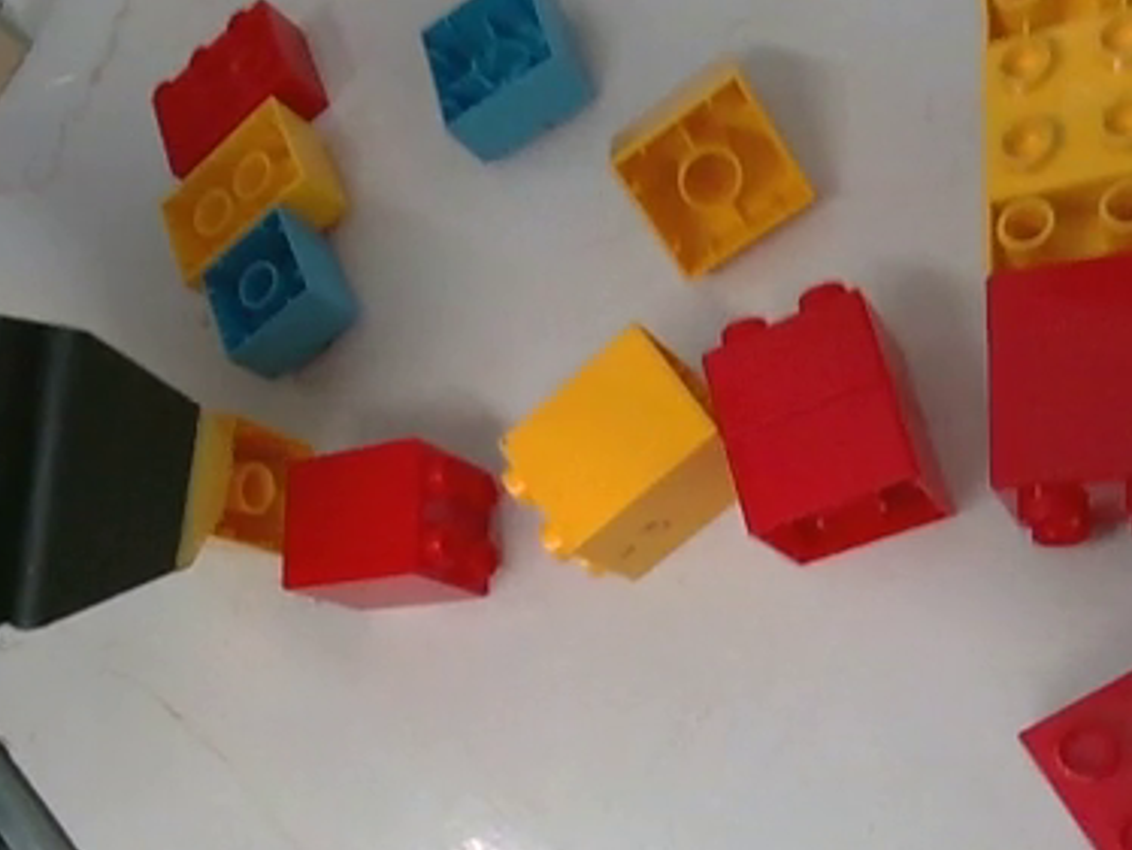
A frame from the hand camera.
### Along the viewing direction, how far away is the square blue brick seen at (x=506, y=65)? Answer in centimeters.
30 cm.

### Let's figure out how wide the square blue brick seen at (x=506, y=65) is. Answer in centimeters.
3 cm.

